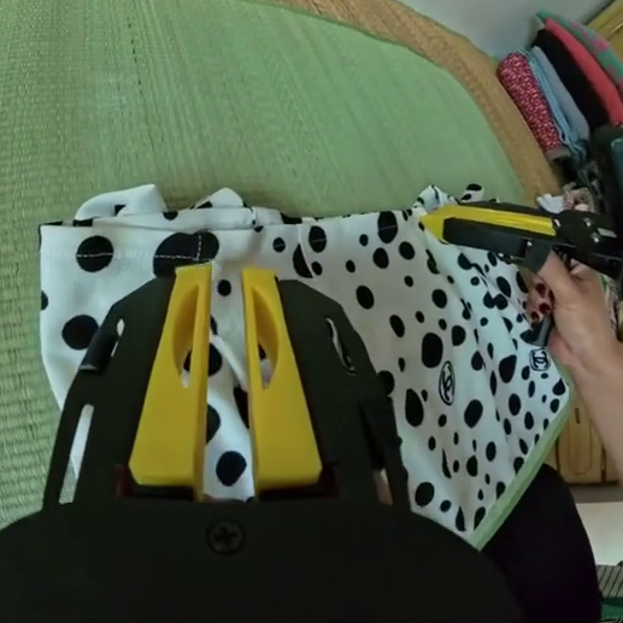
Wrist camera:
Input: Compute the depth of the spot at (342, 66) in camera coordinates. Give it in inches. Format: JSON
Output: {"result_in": 15.4}
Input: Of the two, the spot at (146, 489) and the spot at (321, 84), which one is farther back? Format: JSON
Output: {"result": "spot at (321, 84)"}
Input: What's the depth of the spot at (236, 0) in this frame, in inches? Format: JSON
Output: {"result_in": 12.7}
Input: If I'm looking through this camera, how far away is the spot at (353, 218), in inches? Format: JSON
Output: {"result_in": 11.5}
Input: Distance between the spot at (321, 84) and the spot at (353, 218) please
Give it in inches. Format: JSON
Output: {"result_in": 7.7}
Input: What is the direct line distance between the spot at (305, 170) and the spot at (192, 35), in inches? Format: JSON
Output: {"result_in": 7.8}
